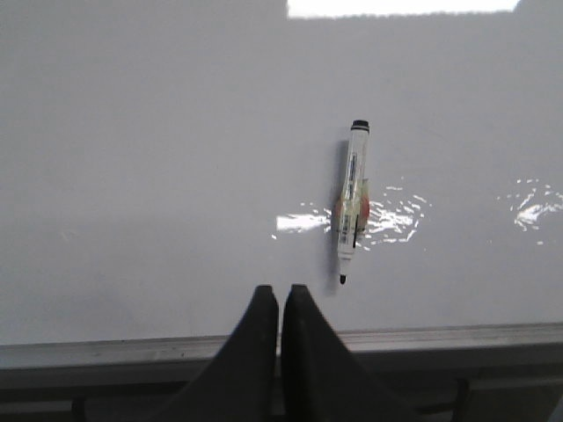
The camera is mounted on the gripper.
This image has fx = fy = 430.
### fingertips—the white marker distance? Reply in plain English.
Straight-line range from the fingertips to the white marker: 24.1 cm.

